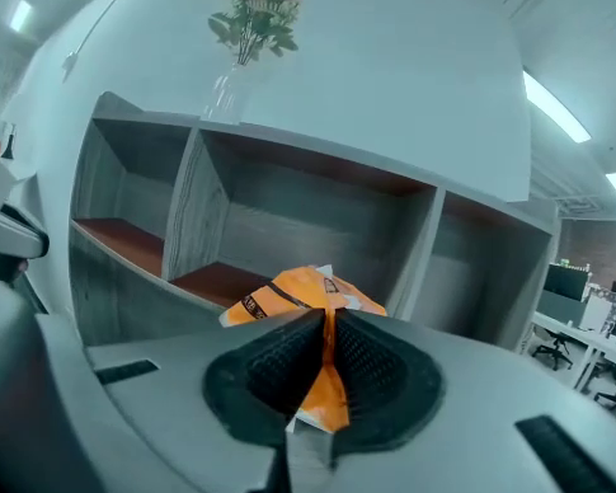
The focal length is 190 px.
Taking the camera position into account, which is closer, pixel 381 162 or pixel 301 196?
pixel 381 162

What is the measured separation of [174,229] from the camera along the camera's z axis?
9.02 inches

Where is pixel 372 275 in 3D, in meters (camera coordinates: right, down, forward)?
(0.119, 0.055, 0.345)

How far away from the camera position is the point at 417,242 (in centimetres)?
21.9

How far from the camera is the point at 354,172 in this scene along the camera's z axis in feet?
0.779

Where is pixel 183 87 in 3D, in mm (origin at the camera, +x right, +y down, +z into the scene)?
(-312, -358, 326)

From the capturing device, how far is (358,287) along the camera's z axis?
1.160 ft

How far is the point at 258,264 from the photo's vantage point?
1.194 ft

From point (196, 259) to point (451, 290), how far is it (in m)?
0.480

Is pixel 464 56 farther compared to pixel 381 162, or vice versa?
pixel 464 56

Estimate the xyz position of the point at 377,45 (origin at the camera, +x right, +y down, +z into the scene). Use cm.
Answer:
(14.2, -43.9, 26.4)

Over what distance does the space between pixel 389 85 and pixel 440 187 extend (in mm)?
273

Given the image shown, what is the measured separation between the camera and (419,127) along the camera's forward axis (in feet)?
0.955

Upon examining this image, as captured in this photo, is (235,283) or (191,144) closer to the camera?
(191,144)

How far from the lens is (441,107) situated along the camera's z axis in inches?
10.89

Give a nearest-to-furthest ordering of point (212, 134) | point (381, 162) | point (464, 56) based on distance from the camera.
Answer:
point (381, 162), point (212, 134), point (464, 56)

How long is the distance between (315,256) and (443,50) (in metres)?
0.581

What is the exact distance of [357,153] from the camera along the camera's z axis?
0.630ft

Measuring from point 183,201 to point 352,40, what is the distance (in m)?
0.467

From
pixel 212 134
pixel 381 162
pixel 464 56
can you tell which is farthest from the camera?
pixel 464 56

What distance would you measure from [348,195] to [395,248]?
0.123m

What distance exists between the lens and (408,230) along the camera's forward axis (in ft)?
0.830

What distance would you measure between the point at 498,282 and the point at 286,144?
0.467 meters
